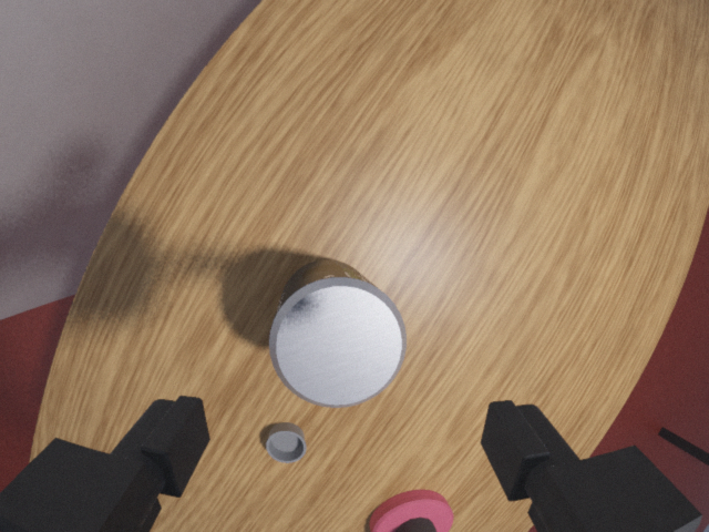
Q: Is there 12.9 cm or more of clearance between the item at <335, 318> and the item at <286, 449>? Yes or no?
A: no
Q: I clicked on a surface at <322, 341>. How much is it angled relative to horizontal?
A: 0 degrees
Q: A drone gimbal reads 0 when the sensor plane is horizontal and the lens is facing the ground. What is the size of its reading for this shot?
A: 10 degrees
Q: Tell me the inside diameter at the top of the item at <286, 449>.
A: 3.0 cm
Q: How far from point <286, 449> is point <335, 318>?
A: 18.8 cm
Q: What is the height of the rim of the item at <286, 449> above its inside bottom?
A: 1.3 cm
